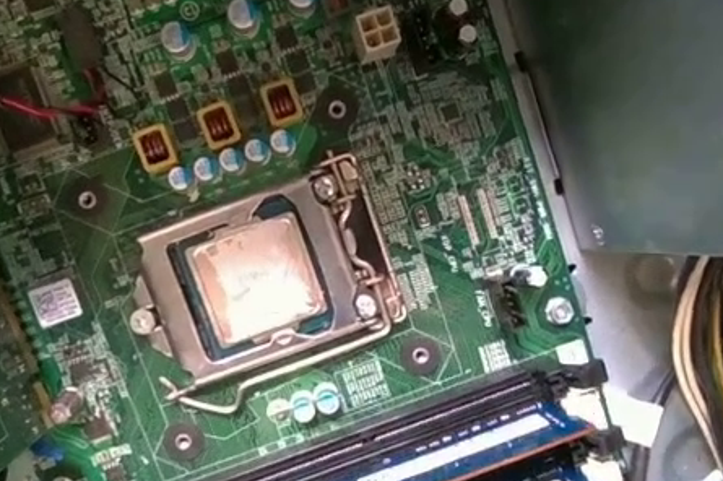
Quick check: how far is the white connector at pixel [376, 30] from the motherboard at pixel [163, 212], in cm? A rough figure will do.

The segment joining the white connector at pixel [376, 30] and the motherboard at pixel [163, 212] has a length of 8 cm.

How far away does the motherboard at pixel [163, 212] sit from the point where this was shot, in cm? A rough figure will do.

From the viewpoint of this photo, the motherboard at pixel [163, 212] is 18 cm away.

